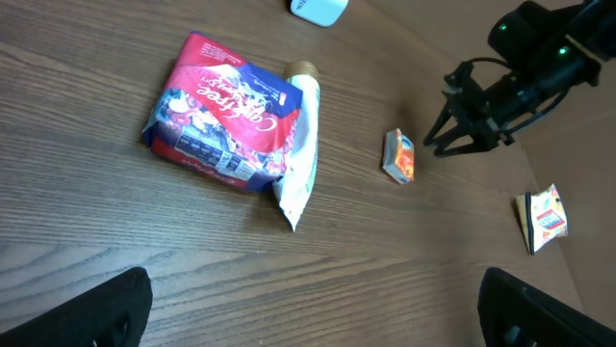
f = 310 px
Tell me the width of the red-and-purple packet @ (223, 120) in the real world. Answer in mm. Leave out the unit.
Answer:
129
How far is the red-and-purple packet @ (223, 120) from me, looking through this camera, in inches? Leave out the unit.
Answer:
11.4
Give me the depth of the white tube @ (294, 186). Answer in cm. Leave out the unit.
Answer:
32.7
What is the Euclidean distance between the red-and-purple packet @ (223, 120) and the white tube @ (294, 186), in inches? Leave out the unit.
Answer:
3.8
